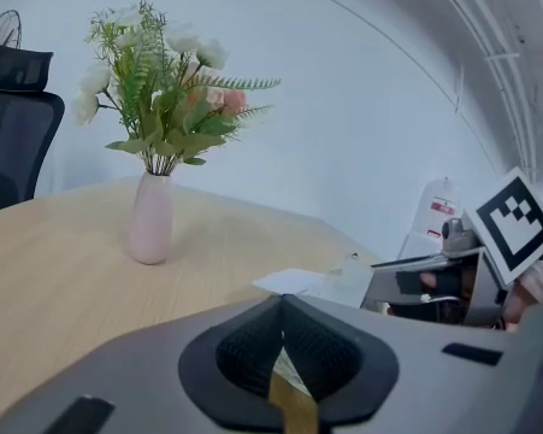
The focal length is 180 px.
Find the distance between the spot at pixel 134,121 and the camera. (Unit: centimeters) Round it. 16 centimeters
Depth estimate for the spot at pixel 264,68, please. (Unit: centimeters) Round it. 74 centimeters
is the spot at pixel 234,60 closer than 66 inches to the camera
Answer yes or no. Yes
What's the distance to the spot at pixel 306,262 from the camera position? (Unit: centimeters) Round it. 40 centimeters
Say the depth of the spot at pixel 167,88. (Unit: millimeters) 155 millimeters
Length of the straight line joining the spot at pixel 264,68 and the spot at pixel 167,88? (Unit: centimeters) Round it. 84 centimeters
